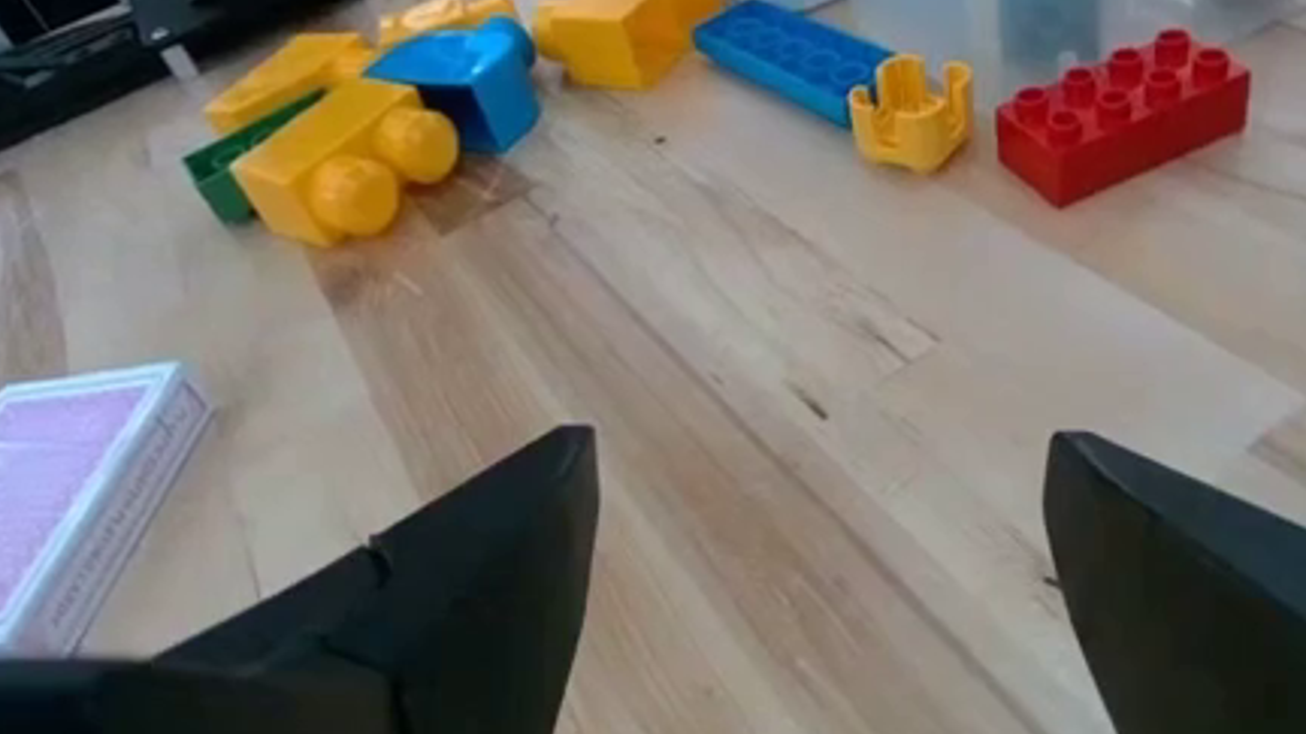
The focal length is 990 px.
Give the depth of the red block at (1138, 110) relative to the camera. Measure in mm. 280 mm
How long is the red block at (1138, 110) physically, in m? 0.070 m
